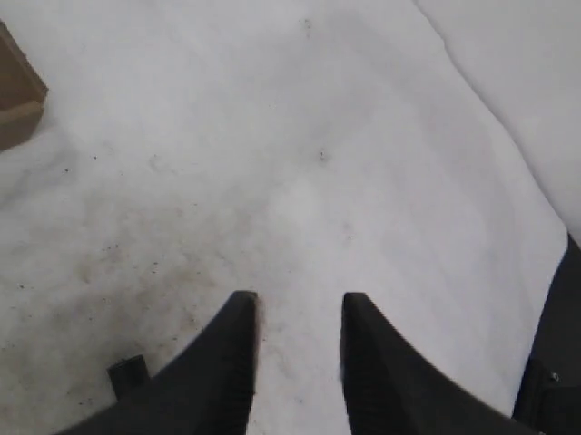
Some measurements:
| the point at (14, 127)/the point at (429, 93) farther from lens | the point at (429, 93) |
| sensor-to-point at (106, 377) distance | 9.0 inches |
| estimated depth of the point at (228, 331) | 3.6 inches |
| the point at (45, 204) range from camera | 9.5 inches |
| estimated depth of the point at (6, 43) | 8.9 inches |
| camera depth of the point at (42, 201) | 9.5 inches |
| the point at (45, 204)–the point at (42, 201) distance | 0.1 inches |
